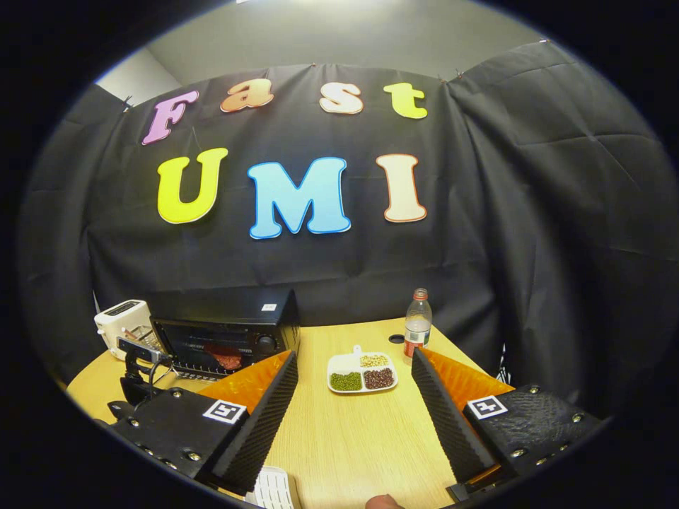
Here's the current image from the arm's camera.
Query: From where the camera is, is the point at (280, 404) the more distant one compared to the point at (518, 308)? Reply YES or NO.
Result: NO
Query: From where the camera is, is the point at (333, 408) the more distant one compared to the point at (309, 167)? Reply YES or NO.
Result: NO
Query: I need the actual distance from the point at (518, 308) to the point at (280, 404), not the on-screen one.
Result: Somewhere around 92 cm.
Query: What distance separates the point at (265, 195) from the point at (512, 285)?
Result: approx 98 cm
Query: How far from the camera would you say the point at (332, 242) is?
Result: Somewhere near 76 cm.
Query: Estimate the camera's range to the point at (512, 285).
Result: About 69 cm from the camera.
